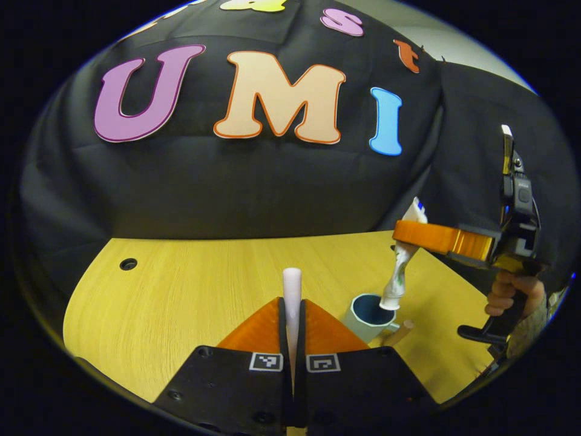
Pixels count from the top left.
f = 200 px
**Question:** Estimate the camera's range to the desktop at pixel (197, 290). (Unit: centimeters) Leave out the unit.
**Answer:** 34.1

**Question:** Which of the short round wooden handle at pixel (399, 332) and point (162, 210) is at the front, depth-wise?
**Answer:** short round wooden handle at pixel (399, 332)

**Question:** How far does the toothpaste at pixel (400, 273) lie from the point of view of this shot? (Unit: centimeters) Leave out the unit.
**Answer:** 21.2

